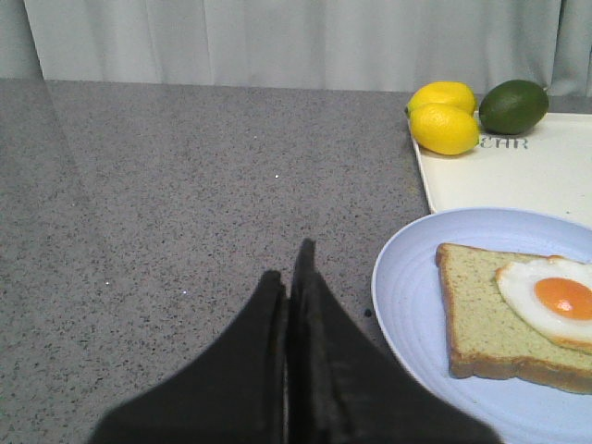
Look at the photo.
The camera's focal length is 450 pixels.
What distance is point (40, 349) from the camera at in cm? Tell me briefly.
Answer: I'd say 31.6 centimeters.
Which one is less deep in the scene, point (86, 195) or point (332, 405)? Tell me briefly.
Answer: It's point (332, 405).
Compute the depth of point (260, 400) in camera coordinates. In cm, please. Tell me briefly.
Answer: Its depth is about 6.2 centimeters.
